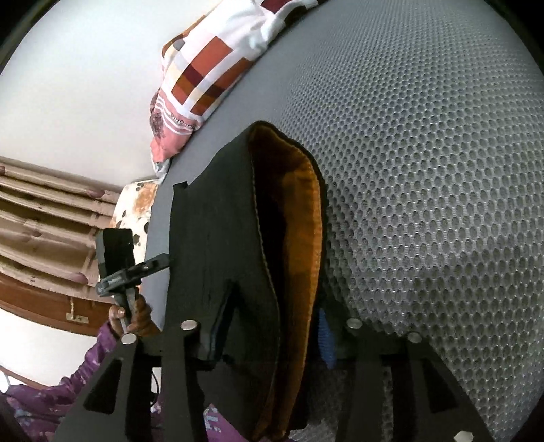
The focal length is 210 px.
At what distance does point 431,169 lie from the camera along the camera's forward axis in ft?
0.26

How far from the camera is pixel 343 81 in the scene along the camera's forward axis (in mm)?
127

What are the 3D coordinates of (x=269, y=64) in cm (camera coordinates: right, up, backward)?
(-0.4, 24.4, -23.7)

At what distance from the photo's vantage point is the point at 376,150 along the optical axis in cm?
10.6

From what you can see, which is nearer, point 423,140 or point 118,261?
point 423,140

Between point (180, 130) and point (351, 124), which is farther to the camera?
point (180, 130)

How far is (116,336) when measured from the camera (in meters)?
0.25

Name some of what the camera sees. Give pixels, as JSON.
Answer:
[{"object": "pants", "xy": [245, 258]}]

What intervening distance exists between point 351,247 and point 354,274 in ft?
0.05

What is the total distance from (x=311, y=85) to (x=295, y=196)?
12.4cm

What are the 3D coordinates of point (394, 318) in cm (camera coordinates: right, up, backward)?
(5.9, -4.3, -8.1)

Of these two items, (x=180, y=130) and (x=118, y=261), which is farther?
(x=180, y=130)

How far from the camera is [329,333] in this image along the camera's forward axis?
0.242ft

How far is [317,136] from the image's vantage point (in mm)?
143

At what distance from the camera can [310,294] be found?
0.316 ft

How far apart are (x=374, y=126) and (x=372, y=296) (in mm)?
99

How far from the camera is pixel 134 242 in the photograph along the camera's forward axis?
0.78 meters

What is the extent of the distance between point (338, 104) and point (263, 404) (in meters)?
0.20
